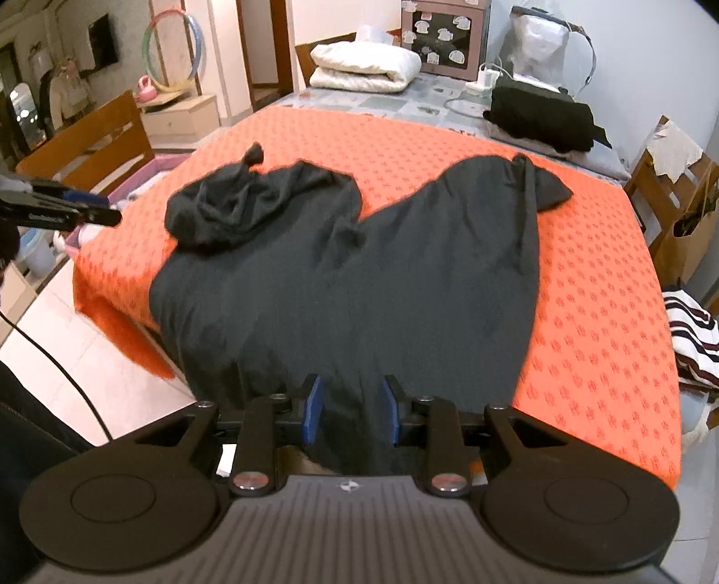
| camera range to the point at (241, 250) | 35.0 centimeters |
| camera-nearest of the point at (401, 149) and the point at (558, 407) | the point at (558, 407) |
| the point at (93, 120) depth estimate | 62.7 centimeters |
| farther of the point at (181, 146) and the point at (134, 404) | the point at (181, 146) |
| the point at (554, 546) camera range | 3.4 centimeters |
